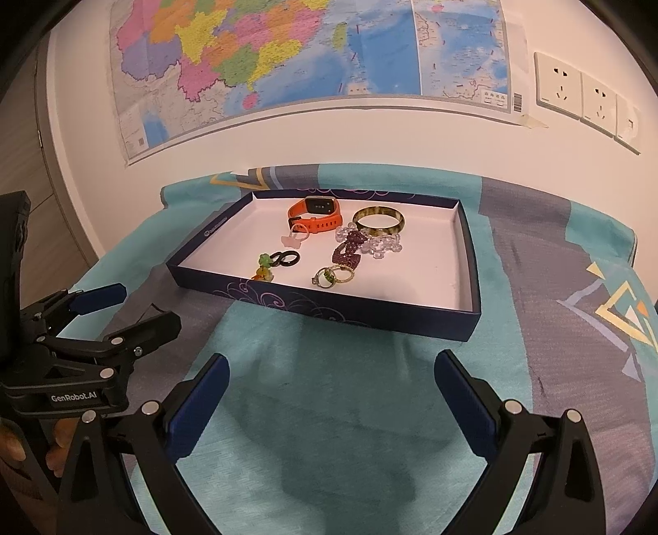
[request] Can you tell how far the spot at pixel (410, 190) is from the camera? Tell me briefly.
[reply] Close to 34.4 cm.
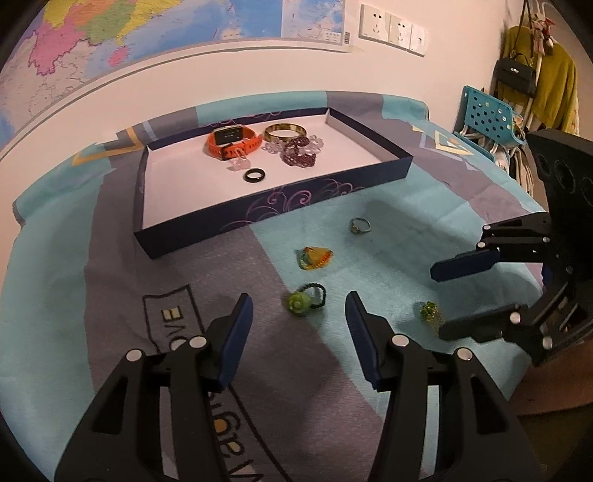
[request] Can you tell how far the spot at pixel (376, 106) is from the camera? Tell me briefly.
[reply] Close to 45.9 cm.
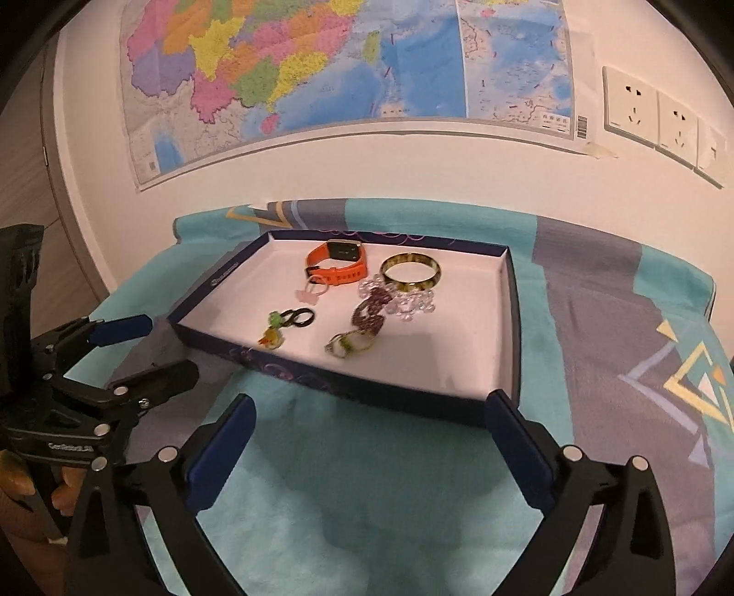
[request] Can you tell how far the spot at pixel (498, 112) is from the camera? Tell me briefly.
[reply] Close to 23.6 cm.
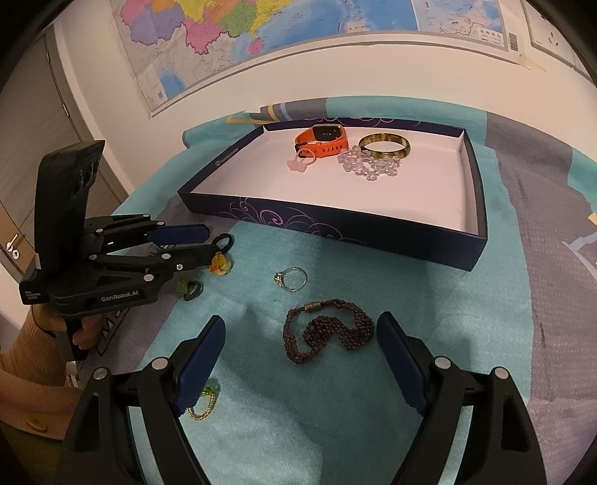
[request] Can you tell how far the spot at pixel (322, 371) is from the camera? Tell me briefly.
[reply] Close to 11.1 cm.
